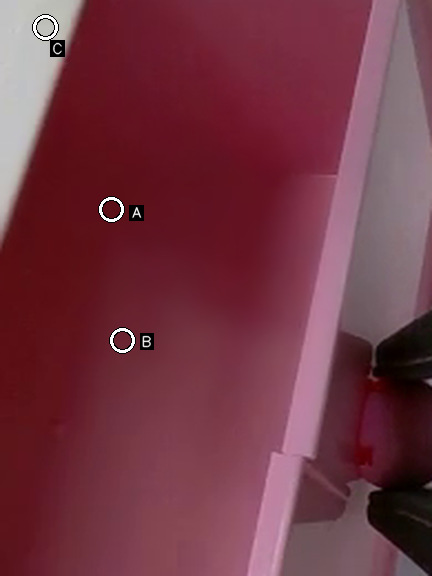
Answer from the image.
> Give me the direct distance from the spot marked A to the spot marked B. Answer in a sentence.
The straight-line distance between the spot marked A and the spot marked B is 3.5 centimeters.
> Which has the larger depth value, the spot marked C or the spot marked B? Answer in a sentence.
Between the spot marked C and the spot marked B, the more distant from the lens is the spot marked B.
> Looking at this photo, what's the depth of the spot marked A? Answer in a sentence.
The spot marked A appears at a camera distance of 22.1 centimeters.
